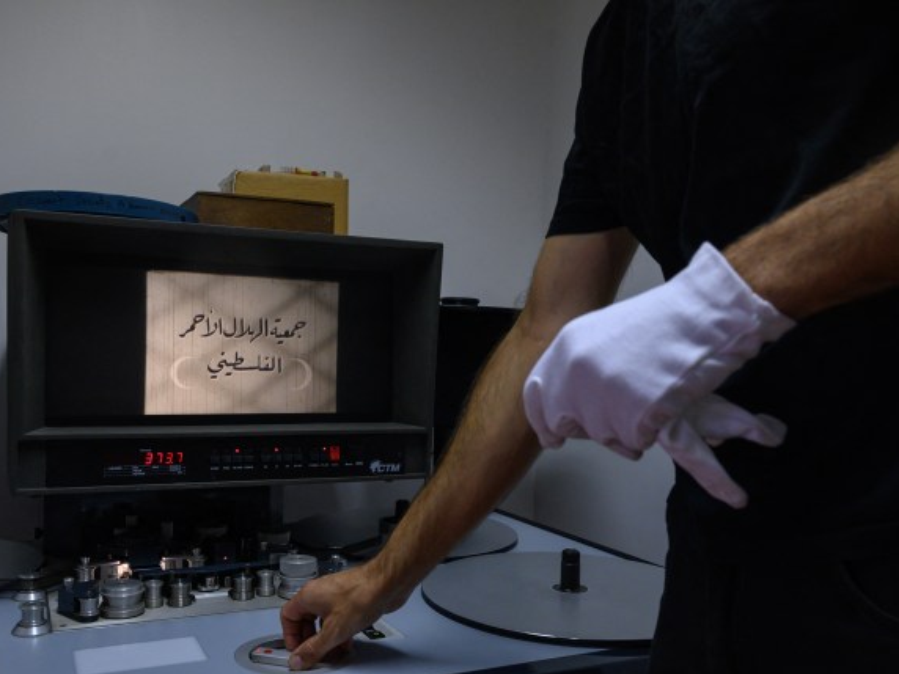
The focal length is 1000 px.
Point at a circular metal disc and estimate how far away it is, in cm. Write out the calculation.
Position in the image: (541, 604)
Edge pixels: (421, 588), (657, 604)
Apparent size = sqrt((657 - 421)**2 + (604 - 588)**2) = 237 px
True size ~ 29.5 cm
Distance = focal length * true size / apparent size = 1000 * 29.5 / 237 = 124.5 cm
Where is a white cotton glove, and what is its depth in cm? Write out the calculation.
Position in the image: (659, 373)
Edge pixels: (530, 420), (794, 322)
Apparent size = sqrt((794 - 530)**2 + (420 - 322)**2) = 282 px
True size ~ 20.9 cm
Distance = focal length * true size / apparent size = 1000 * 20.9 / 282 = 74.1 cm
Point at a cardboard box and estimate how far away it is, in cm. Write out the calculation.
Position in the image: (263, 212)
Edge pixels: (183, 205), (333, 219)
Apparent size = sqrt((333 - 183)**2 + (219 - 205)**2) = 151 px
True size ~ 21.1 cm
Distance = focal length * true size / apparent size = 1000 * 21.1 / 151 = 139.7 cm
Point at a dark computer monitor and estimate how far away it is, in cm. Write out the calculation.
Position in the image: (214, 357)
Edge pixels: (7, 347), (434, 360)
Apparent size = sqrt((434 - 7)**2 + (360 - 347)**2) = 427 px
True size ~ 58.9 cm
Distance = focal length * true size / apparent size = 1000 * 58.9 / 427 = 137.9 cm
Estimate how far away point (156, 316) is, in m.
1.367
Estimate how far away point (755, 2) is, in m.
0.899
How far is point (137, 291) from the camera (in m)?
1.356
